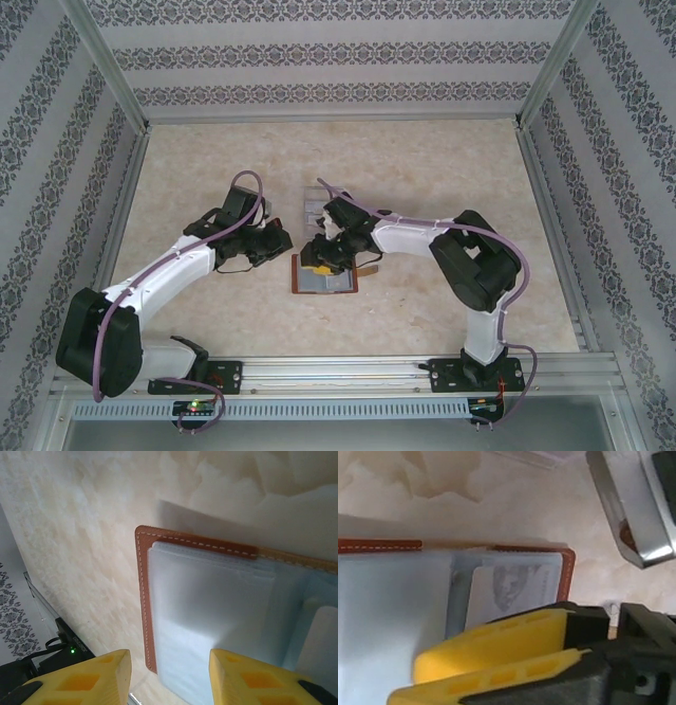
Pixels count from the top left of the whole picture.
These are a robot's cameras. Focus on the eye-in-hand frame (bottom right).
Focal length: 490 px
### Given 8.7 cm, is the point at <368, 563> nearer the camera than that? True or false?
false

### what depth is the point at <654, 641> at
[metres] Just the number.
0.141

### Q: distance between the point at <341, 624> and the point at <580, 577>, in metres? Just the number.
0.151

